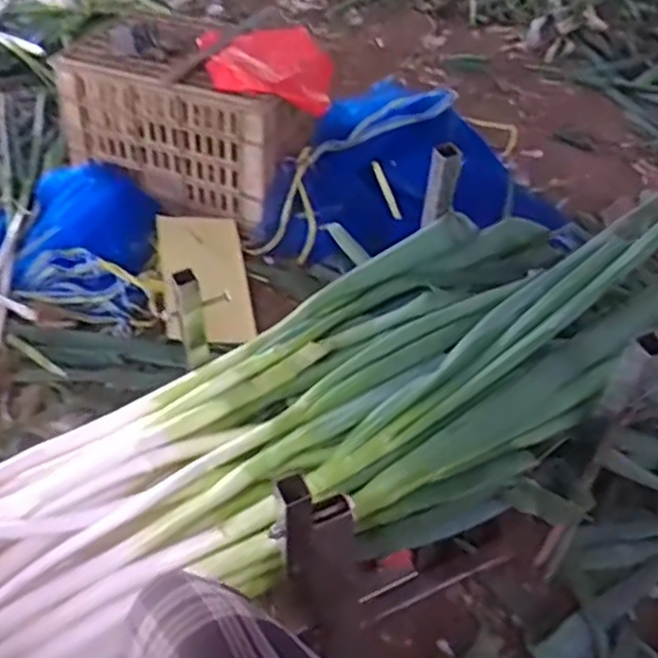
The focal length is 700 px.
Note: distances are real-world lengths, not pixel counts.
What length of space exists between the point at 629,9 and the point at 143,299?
1737 mm

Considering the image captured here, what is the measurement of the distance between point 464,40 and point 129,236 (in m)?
1.445

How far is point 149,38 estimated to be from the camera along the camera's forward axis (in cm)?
133.5

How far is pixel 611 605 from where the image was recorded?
38.38 inches

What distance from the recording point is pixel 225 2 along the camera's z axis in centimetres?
236.6

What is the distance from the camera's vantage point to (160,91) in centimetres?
127.5

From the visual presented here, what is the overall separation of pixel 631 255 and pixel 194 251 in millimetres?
816

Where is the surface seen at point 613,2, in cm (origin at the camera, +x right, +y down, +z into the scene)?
(83.9, -97.2, 209.7)

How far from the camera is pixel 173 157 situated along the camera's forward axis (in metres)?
1.364

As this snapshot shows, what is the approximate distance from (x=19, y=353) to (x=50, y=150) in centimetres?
61.9

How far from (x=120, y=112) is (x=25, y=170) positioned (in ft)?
1.079

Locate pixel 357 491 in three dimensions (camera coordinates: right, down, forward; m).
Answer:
(0.027, 0.165, 0.731)

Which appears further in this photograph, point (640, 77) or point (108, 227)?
point (640, 77)

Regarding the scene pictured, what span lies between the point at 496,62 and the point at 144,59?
1.238m

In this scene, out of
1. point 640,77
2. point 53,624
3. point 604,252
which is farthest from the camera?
point 640,77

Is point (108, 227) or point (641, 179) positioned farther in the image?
point (641, 179)

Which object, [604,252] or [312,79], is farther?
[312,79]

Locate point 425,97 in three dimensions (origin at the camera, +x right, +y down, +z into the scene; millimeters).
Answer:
(191, -464, 1388)

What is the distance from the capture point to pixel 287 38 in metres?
1.415

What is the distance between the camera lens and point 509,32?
222.7cm

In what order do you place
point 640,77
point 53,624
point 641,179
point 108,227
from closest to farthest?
point 53,624, point 108,227, point 641,179, point 640,77

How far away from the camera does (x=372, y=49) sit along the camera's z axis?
2.102 metres

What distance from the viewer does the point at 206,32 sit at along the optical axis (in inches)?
54.82
